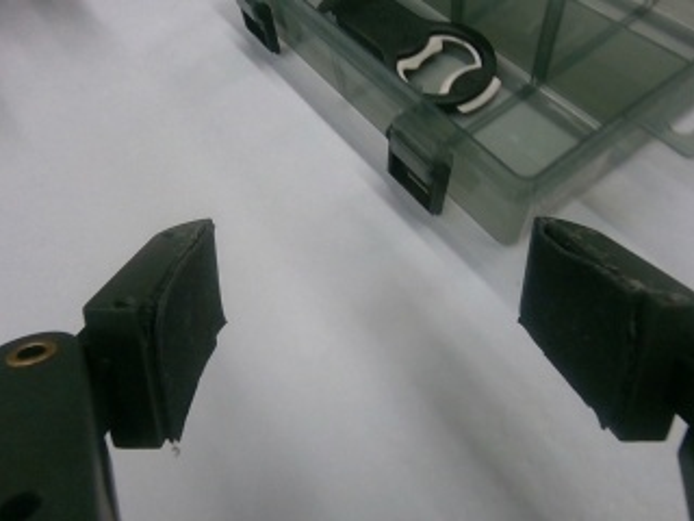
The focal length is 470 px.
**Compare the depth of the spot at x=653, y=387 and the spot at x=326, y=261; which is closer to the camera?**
the spot at x=653, y=387

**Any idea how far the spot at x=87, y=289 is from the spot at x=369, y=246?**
11.3 cm

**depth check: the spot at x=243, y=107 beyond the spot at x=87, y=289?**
yes

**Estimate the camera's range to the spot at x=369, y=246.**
17.3 cm

